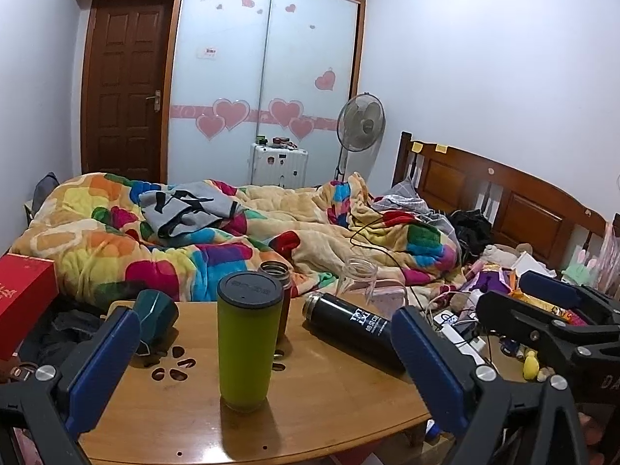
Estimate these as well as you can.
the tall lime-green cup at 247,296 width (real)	5.9 cm
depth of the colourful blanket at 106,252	67.2 cm
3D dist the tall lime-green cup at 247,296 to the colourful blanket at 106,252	54.9 cm
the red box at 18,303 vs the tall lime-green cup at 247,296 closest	The tall lime-green cup
